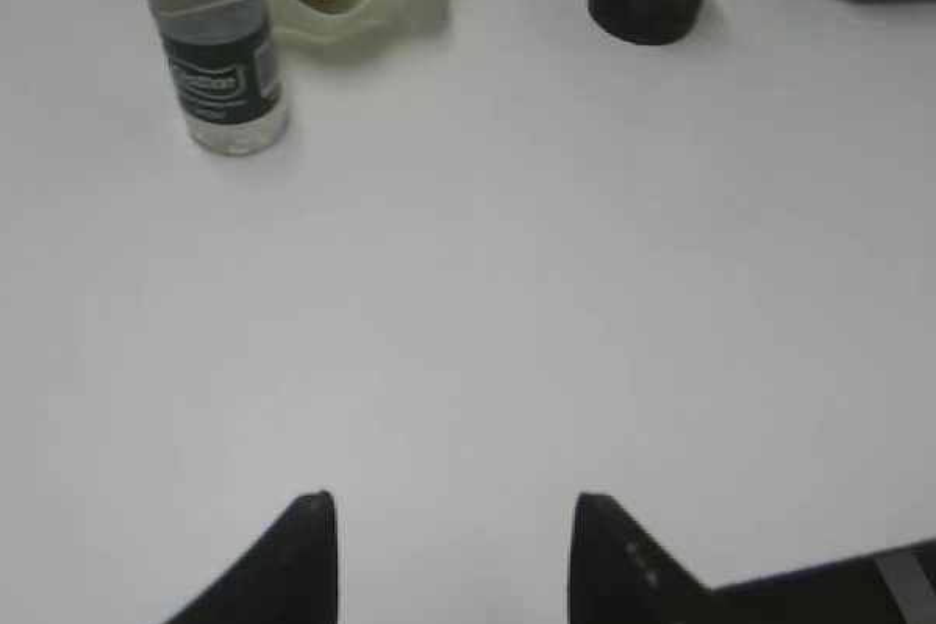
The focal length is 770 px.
Query: The bottle near (214, 35) is on the left or the right of the end effector?
Result: left
Query: Determine the vertical component, in the gripper camera image, of the bottle near (214, 35)'s offset from the gripper's pointing line. I need it in centimeters. Count up as positive.
Result: +8.3
Query: What is the distance between the camera and the bottle near (214, 35)? I need it in centimeters.
Result: 39.0
